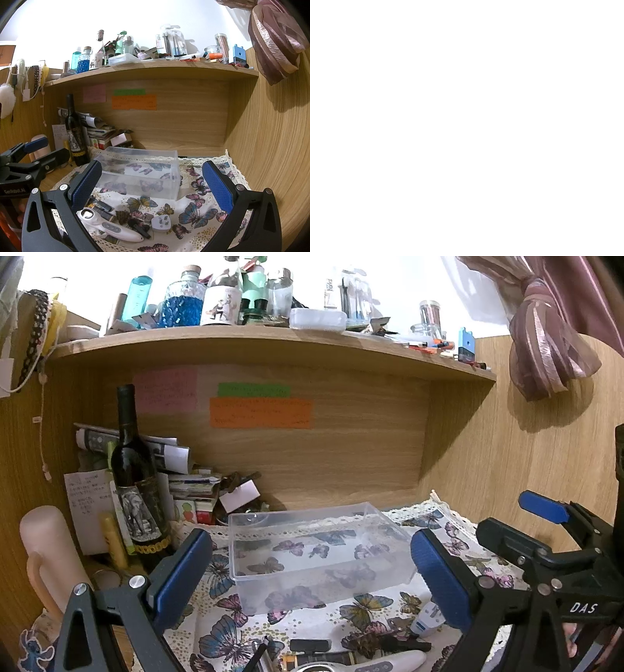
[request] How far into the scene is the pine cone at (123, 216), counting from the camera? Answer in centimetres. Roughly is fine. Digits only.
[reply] 22
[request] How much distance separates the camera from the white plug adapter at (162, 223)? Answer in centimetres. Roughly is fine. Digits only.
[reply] 19
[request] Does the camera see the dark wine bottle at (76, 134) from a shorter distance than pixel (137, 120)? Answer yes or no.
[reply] Yes.
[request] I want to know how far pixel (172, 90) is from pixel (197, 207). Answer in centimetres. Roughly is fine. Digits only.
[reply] 42
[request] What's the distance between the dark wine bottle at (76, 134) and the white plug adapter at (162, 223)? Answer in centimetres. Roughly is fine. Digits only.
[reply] 40
